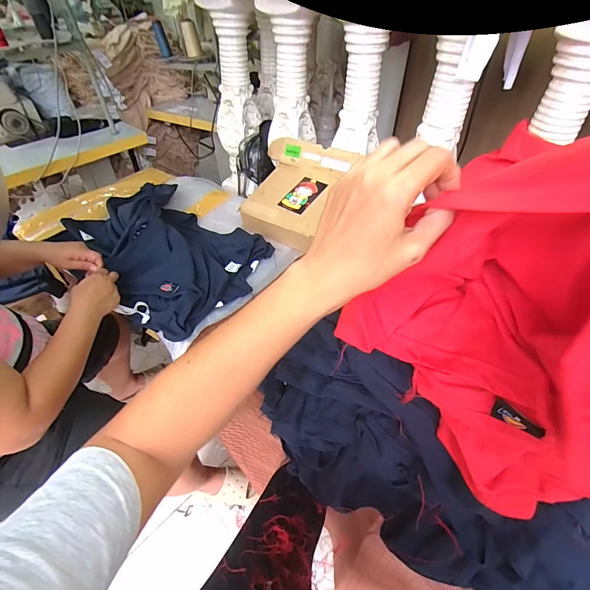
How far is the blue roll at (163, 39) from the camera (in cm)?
125.7
